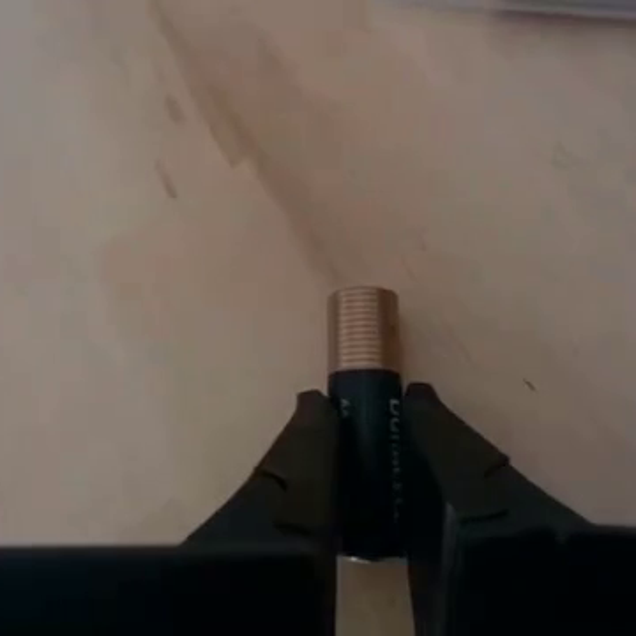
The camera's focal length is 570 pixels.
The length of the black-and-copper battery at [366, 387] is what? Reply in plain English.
My estimate is 1.6 inches.
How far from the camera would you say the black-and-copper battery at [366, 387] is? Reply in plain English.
That's 3.5 inches.
